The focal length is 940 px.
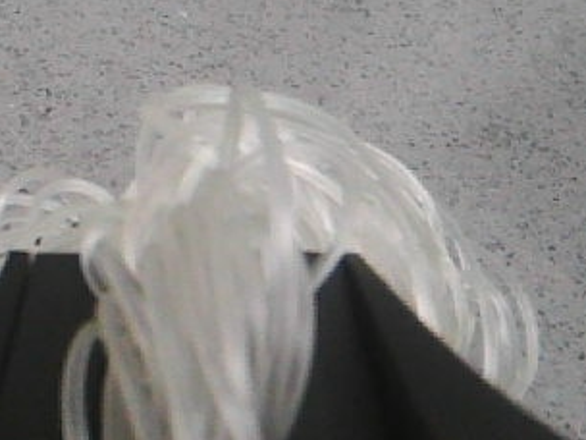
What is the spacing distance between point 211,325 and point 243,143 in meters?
0.055

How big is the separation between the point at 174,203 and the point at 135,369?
0.027 metres

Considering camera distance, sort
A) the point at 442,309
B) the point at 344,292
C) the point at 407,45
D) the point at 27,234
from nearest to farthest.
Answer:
the point at 344,292 < the point at 442,309 < the point at 27,234 < the point at 407,45

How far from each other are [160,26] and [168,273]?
0.870 ft

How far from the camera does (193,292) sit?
102 millimetres

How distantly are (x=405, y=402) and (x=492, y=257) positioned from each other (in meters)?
0.245

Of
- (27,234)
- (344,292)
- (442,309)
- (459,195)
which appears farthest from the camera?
(459,195)

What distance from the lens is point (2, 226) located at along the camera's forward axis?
0.272 metres

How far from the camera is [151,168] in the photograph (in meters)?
0.124

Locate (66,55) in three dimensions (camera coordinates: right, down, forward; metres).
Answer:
(-0.081, -0.059, 0.331)

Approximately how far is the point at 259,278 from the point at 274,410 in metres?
0.017

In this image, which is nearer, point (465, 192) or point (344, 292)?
point (344, 292)

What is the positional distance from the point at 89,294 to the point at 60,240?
0.201ft

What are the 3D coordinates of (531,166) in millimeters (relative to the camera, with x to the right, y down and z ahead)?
(87, -20, 361)

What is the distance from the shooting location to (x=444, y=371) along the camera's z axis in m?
0.093

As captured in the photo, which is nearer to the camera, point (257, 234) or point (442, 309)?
point (257, 234)

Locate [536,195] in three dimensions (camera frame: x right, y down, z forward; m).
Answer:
(0.086, -0.009, 0.352)

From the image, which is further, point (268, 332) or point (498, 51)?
point (498, 51)

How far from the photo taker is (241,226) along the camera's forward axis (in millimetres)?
111

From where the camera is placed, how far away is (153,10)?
35.9cm

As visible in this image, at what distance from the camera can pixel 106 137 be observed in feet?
1.022

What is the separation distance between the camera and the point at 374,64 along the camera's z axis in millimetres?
374

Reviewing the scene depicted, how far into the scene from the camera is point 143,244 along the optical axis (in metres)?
0.109
